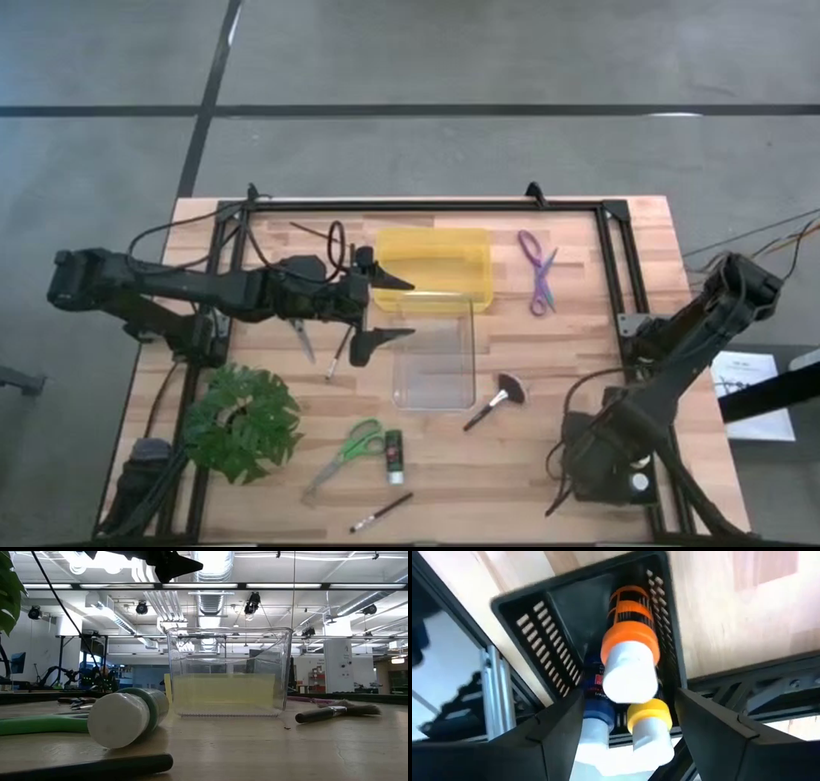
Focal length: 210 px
1. As seen by the hand camera, should the hand move up or down to line up on the orange bottle at pixel (x=632, y=627)?
Up
2. L/R offset to the blue-labelled bottle at pixel (x=593, y=689) from the tips?
Left 2.8 cm
3. How much should the hand move in the plane at right angles to the fingers to point right at the black slotted basket at pixel (x=546, y=640)?
Left 6.8 cm, then up 1.4 cm
